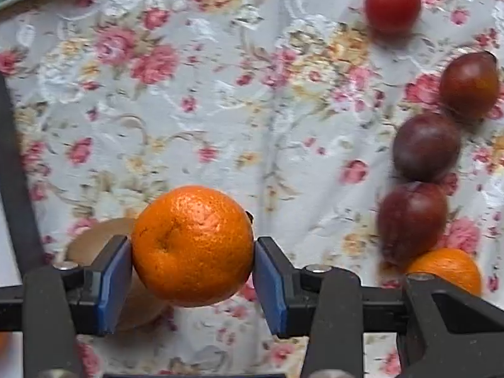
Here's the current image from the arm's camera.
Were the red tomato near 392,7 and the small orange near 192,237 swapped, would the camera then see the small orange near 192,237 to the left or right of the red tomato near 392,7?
right
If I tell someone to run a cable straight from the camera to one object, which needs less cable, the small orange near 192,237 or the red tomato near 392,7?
the small orange
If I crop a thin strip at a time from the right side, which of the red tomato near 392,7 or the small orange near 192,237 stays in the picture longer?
the small orange
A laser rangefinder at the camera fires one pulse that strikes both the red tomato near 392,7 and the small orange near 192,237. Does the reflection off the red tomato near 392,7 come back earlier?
no
